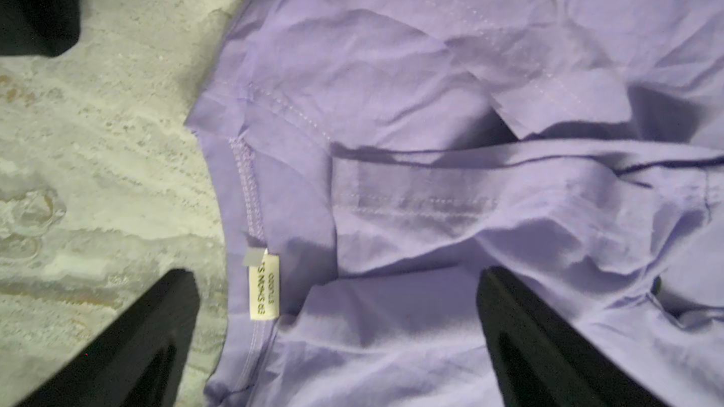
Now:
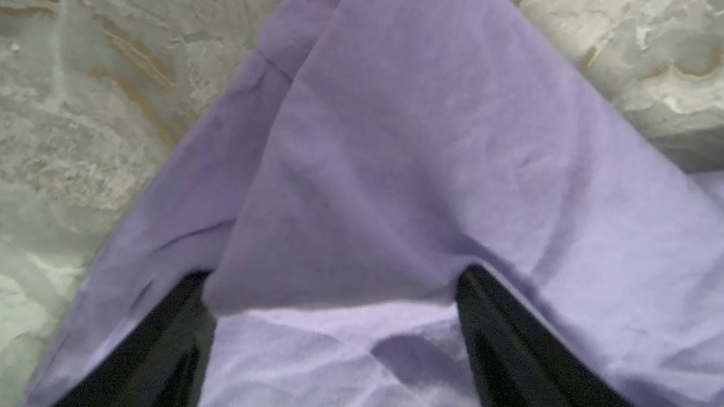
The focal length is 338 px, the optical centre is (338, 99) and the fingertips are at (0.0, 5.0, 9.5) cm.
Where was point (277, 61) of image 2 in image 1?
out of view
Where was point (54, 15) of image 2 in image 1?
out of view
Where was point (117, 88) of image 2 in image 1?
out of view
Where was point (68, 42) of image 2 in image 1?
out of view
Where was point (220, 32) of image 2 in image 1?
out of view
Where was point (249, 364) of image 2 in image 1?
[362, 44]
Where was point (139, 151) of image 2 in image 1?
out of view
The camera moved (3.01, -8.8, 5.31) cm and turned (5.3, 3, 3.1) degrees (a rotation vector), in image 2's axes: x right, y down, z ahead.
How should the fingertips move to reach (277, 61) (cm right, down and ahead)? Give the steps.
Same point in image 1: out of view, so can't triangulate
Estimated depth ≈ 9.4 cm
Right of the camera = (x - centre x) × depth / focal length = (277 - 338) × 9.4 / 338 = -1.7 cm
Down from the camera = (y - centre y) × depth / focal length = (61 - 99) × 9.4 / 338 = -1.1 cm
Offset = (right, down, depth) - fingertips = (-1.7, -1.1, 9.4) - (0.0, 5.0, 9.5) = (-1.7, -6.1, -0.1) cm
Would closing now pinch that exact spot? no
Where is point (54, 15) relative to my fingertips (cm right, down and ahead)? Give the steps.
Same point in image 1: out of view, so can't triangulate
Estimated depth ≈ 8.9 cm
Right of the camera = (x - centre x) × depth / focal length = (54 - 338) × 8.9 / 338 = -7.5 cm
Down from the camera = (y - centre y) × depth / focal length = (15 - 99) × 8.9 / 338 = -2.2 cm
Offset = (right, down, depth) - fingertips = (-7.5, -2.2, 8.9) - (0.0, 5.0, 9.5) = (-7.5, -7.2, -0.6) cm
Would closing now pinch that exact spot? no
